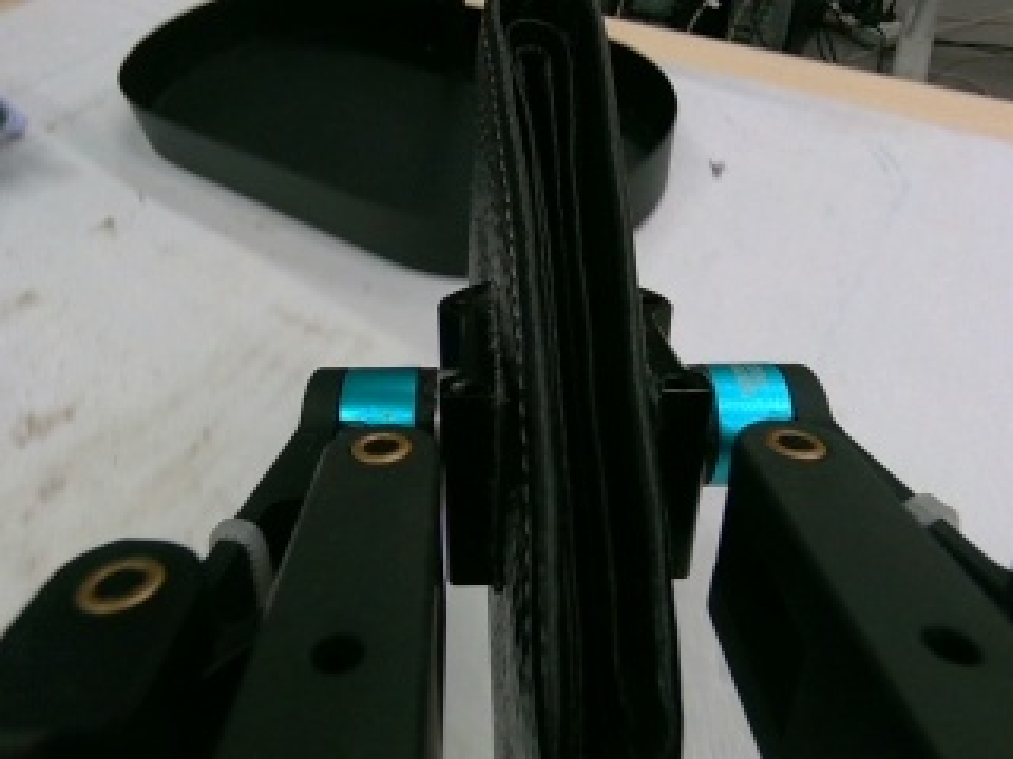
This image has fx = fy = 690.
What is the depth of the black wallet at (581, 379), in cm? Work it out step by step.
Actual size ≈ 2.1 cm
Edges: (491, 384), (649, 376)
Apparent size = √((649 - 491)² + (384 - 376)²) = 158 px
Distance from the camera = focal length × actual size / apparent size = 690 × 2.1 / 158 = 9.2 cm
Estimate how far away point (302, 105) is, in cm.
36.5
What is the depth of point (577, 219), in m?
0.089
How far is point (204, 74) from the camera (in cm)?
39.4
